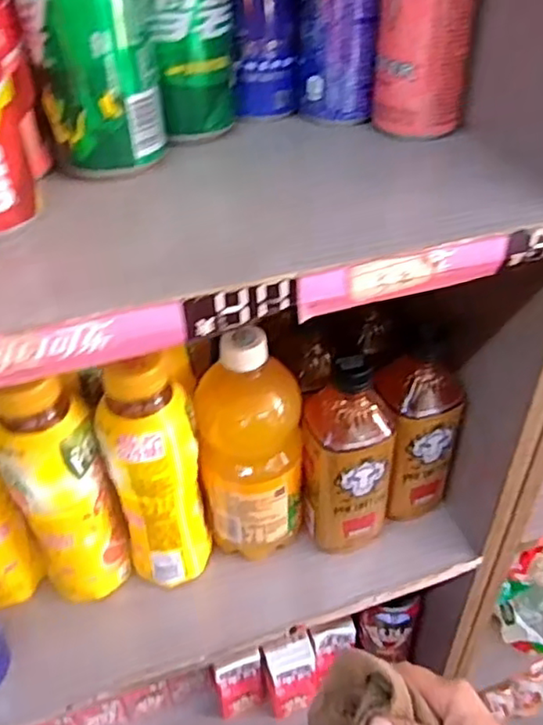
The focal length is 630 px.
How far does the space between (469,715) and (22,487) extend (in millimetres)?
317

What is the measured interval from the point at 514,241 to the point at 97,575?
380 mm

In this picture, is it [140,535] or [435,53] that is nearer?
[435,53]

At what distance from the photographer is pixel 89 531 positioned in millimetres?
462

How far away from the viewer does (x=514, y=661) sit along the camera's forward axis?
0.735 metres

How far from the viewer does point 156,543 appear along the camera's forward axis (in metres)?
0.480

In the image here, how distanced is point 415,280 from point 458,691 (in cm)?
28.0

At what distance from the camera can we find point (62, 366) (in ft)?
0.902

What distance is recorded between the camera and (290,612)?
0.566m

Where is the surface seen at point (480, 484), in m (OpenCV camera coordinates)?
(0.169, 0.097, 0.502)

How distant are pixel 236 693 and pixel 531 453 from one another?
0.449m

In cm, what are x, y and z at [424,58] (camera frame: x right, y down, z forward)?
(9.3, -18.4, 36.7)

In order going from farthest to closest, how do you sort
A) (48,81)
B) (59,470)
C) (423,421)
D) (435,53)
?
1. (423,421)
2. (59,470)
3. (435,53)
4. (48,81)

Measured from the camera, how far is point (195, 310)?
279mm

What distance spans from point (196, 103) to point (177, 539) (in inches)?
12.23

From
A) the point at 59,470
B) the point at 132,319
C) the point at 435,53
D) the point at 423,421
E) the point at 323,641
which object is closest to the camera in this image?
the point at 132,319

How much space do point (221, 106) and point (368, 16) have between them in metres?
0.109

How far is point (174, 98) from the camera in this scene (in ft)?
1.271

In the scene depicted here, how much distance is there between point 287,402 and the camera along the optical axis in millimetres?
449

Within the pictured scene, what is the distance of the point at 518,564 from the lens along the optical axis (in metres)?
0.702

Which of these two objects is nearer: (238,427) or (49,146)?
(49,146)

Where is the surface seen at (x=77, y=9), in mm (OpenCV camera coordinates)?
(-96, -177, 311)
